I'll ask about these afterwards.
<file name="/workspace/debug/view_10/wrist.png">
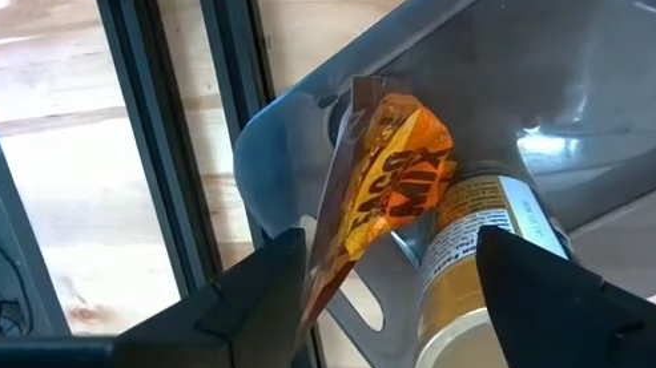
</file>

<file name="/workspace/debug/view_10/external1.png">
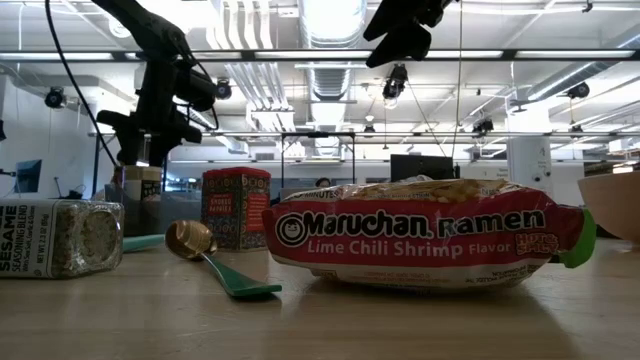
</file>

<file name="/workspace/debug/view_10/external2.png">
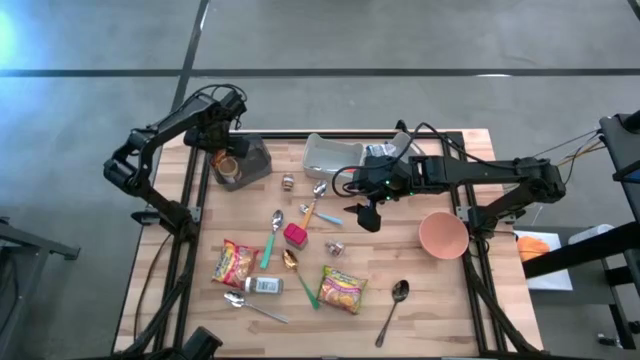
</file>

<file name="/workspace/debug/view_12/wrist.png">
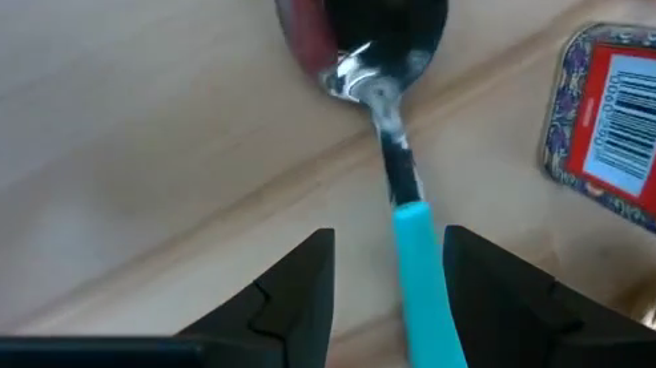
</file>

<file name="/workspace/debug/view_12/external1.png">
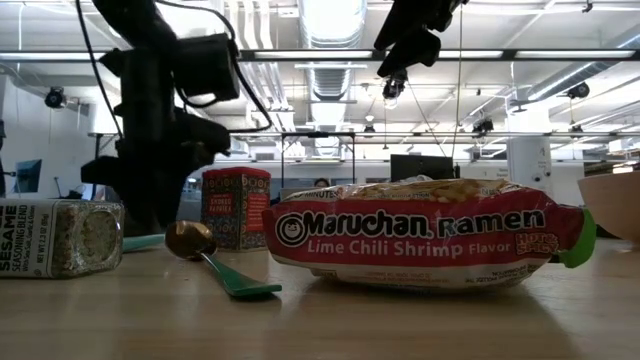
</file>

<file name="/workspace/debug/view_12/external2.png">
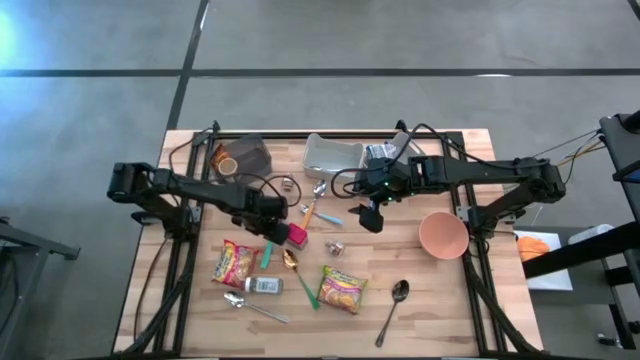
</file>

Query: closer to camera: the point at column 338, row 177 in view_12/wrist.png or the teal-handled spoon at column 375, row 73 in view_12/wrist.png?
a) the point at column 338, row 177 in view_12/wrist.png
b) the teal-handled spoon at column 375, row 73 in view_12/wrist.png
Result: b) the teal-handled spoon at column 375, row 73 in view_12/wrist.png
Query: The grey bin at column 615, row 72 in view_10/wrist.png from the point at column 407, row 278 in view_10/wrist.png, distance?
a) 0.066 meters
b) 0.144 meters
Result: b) 0.144 meters
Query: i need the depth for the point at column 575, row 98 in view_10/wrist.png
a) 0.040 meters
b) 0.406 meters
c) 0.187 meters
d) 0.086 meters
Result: c) 0.187 meters
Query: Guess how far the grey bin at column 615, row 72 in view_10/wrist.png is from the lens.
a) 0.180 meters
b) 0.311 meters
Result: a) 0.180 meters
